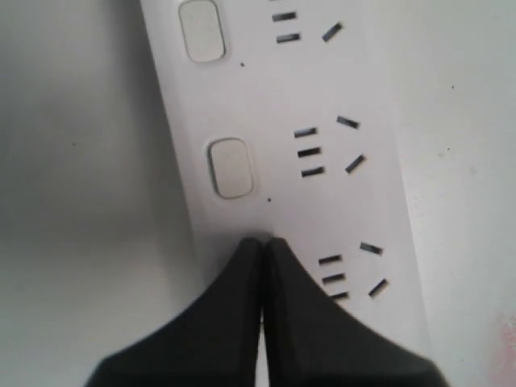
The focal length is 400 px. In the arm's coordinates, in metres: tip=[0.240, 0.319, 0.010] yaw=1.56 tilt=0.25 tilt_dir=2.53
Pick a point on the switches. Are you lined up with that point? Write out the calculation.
Switches: pixel (230, 168)
Spot straight below the gripper: (252, 263)
Offset right in the picture: about -0.010 m
Offset up in the picture: about 0.036 m
Picture right, in the arm's axes = (cos(yaw), sin(yaw)) = (cos(1.56), sin(1.56)) = (0.011, 1.000)
Picture up, in the arm's axes = (-sin(yaw), cos(yaw)) = (-1.000, 0.011)
Move = offset right * picture right + offset up * picture up = -0.010 * (0.011, 1.000) + 0.036 * (-1.000, 0.011) = (-0.036, -0.010) m
Goal = tip + move = (0.240, 0.319) + (-0.036, -0.010) = (0.204, 0.309) m
Distance to move = sqrt((-0.036)^2 + (-0.010)^2) = 0.037 m
Lined up (within 0.02 m)? 0.037 >= 0.02, so no
